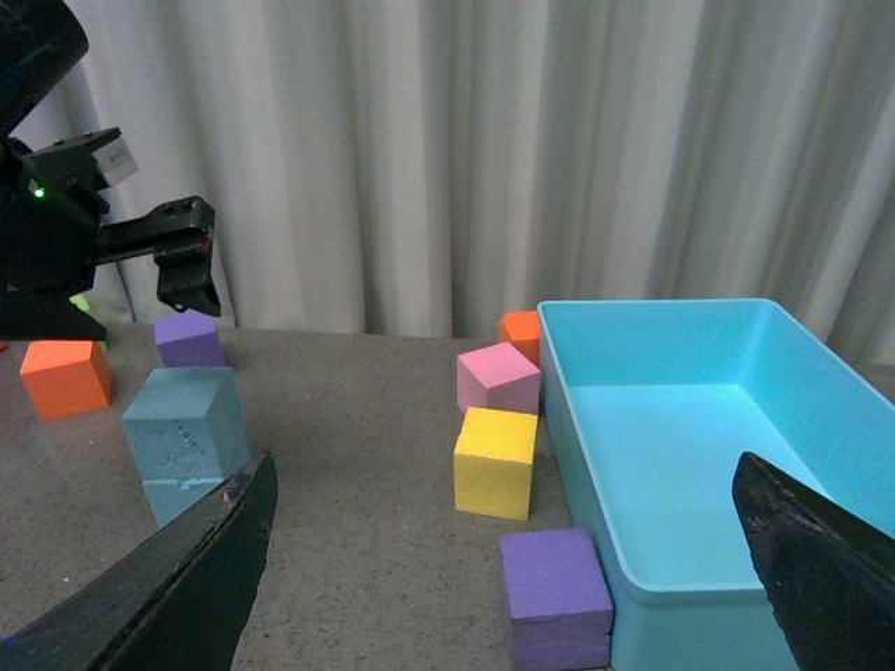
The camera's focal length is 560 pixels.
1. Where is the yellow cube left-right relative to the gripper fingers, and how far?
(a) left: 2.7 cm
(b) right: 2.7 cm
(b)
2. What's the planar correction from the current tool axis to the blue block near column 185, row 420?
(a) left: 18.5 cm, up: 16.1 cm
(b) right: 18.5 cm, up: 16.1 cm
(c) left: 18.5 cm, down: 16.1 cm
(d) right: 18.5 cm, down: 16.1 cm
(c)
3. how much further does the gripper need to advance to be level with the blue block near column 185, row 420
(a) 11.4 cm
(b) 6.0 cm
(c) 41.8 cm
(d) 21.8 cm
(d)
